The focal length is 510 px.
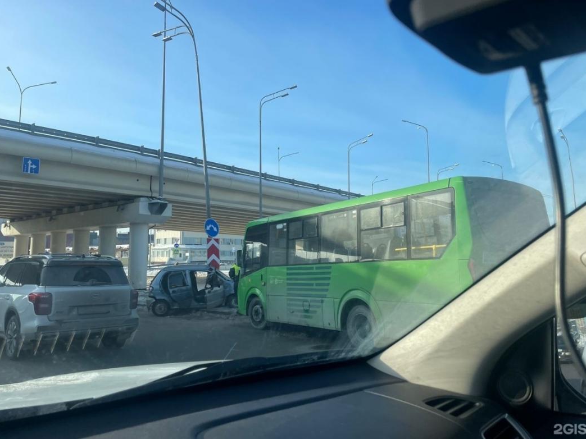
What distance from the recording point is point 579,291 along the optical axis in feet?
7.59

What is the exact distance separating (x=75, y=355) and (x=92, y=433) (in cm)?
576

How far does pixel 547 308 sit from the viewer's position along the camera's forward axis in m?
2.45

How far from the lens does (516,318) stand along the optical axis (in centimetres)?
254

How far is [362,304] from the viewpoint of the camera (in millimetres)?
9310

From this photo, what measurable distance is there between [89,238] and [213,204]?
1306 centimetres

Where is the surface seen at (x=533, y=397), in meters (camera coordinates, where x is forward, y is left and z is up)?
(2.96, -1.39, -1.03)

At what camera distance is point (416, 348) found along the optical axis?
2968mm

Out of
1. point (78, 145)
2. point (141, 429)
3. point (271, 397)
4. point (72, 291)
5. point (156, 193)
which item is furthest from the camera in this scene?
point (156, 193)

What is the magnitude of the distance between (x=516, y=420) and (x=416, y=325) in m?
0.74

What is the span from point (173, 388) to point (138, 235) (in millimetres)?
28104

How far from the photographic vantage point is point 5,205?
1227 inches

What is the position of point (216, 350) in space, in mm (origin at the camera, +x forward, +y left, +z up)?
(7451, 1118, -1898)

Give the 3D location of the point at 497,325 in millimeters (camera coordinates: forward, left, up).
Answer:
(2613, -1043, -543)

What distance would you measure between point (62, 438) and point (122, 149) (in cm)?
2429

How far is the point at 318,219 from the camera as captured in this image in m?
11.3

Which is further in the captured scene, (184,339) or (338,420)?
(184,339)

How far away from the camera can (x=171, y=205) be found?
28824mm

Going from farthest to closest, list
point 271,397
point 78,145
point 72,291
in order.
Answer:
point 78,145, point 72,291, point 271,397

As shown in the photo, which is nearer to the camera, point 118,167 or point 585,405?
point 585,405

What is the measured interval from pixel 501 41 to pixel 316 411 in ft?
6.02

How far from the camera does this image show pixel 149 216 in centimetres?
2828

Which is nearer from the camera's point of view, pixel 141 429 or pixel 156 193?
pixel 141 429
